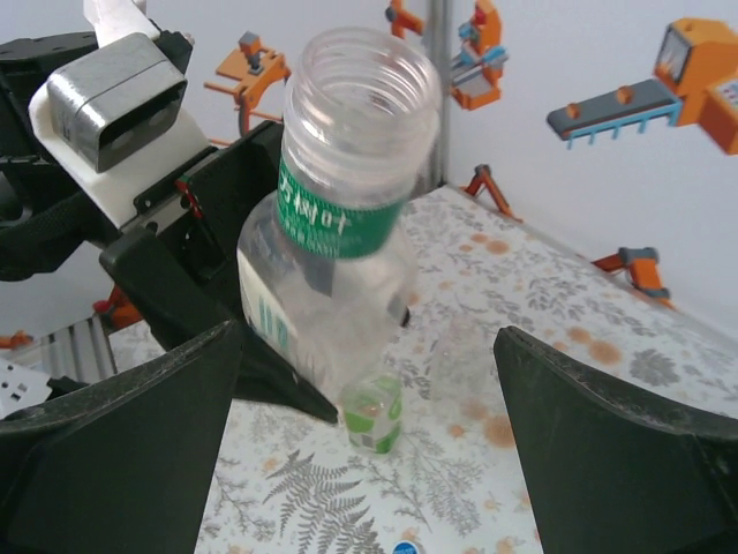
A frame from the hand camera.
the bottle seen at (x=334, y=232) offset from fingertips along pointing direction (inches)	0.5
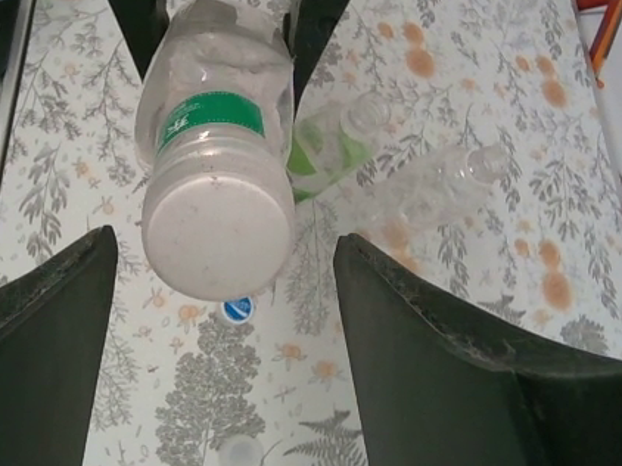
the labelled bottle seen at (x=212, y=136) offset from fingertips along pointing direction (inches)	1.0
